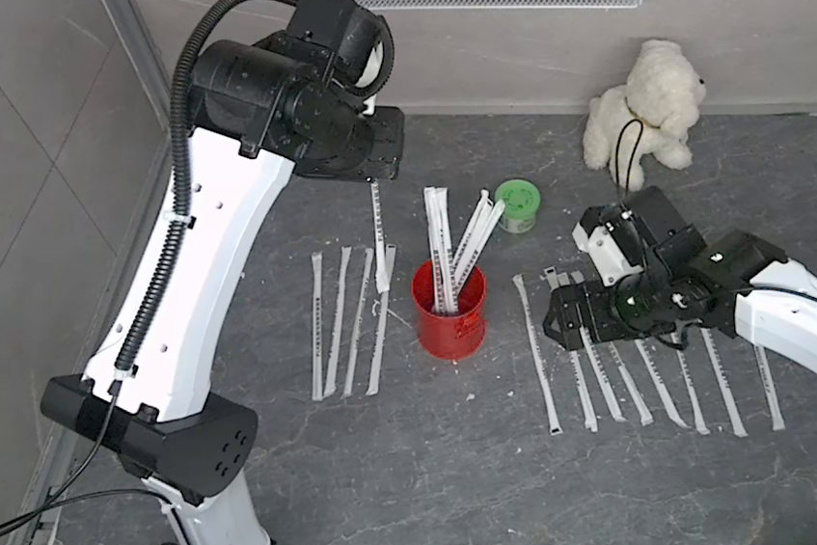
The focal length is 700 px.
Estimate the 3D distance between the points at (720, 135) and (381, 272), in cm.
70.5
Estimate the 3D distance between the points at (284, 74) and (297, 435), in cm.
59.1
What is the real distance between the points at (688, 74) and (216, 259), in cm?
75.8
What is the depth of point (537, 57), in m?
1.181
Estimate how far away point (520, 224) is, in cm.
105.3
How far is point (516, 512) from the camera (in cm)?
82.0
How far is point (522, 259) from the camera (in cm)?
104.4
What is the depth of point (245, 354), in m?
0.954
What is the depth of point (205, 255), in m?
0.438
